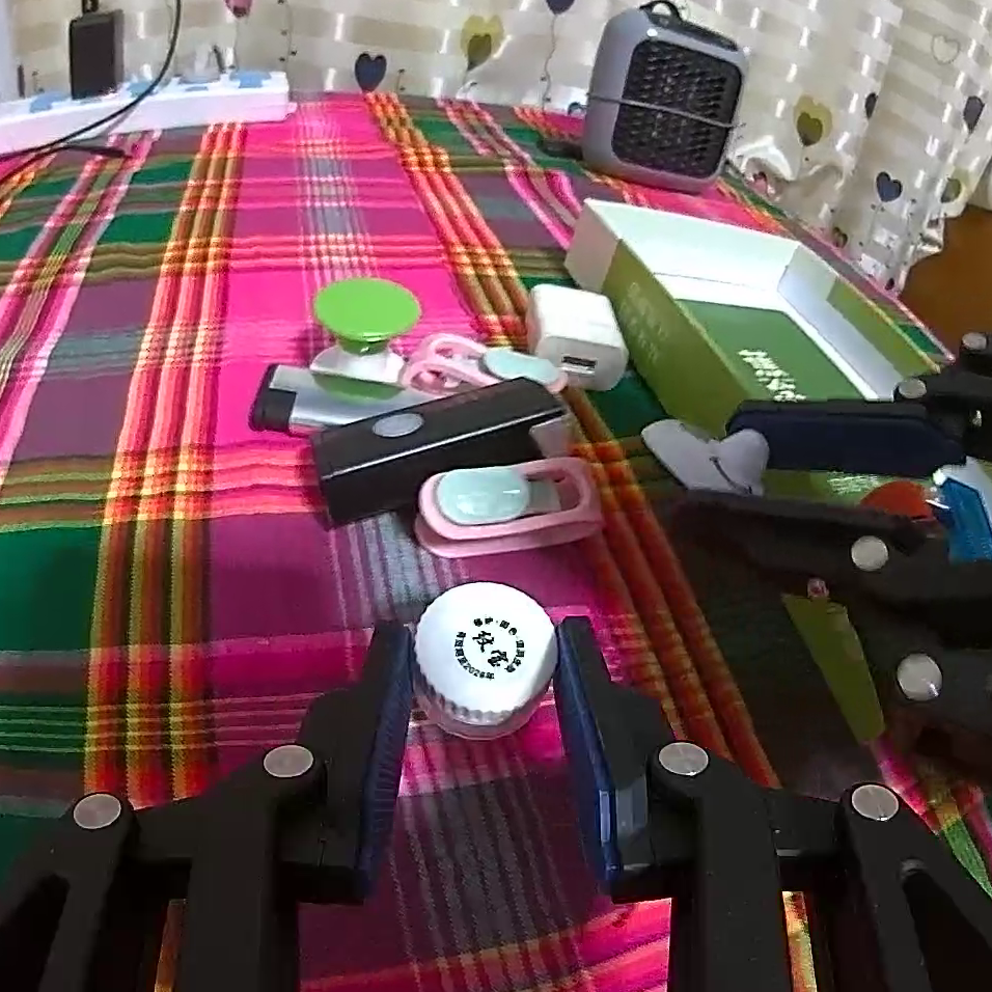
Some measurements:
Real-world size, the grey fan heater at (665,83) vs the white charger at (573,331): the larger one is the grey fan heater.
Taking the grey fan heater at (665,83) as reference, the white ridged cap at (487,650) appears on the left side in the photo.
Pushing the grey fan heater at (665,83) to the white ridged cap at (487,650) moves it, in depth from the camera, closer
